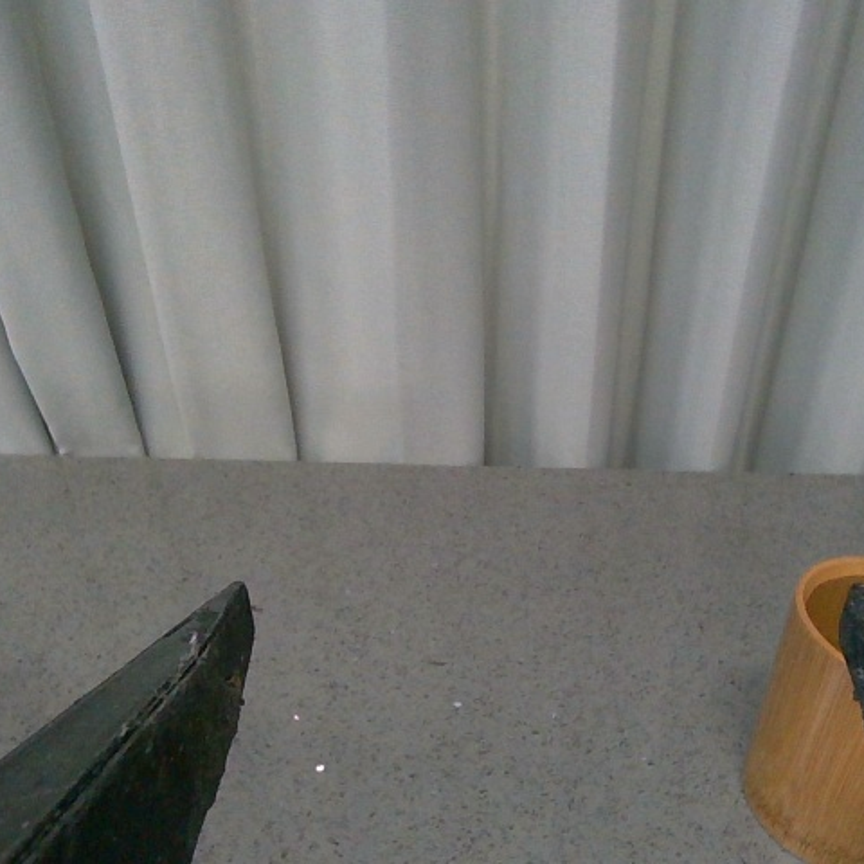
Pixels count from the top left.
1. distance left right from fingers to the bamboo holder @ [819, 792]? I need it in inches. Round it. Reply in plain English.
With respect to the gripper tips, the lateral displacement of the bamboo holder @ [819, 792] is 6 inches right.
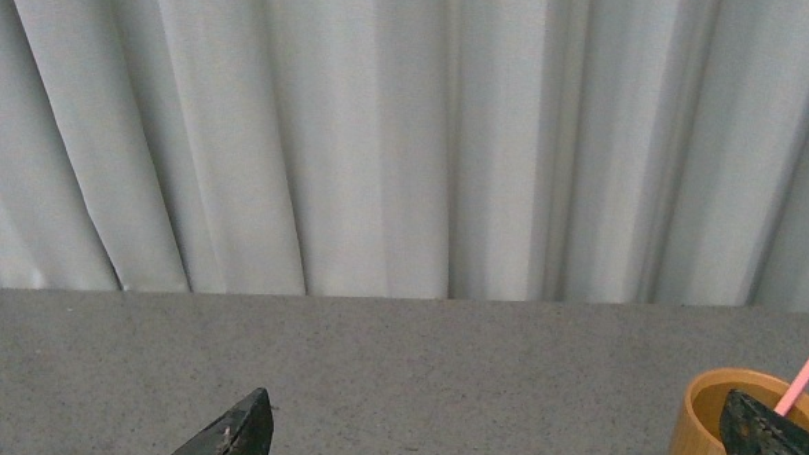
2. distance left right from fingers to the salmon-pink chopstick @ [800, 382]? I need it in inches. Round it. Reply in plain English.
With respect to the gripper tips, the lateral displacement of the salmon-pink chopstick @ [800, 382] is 8 inches right.
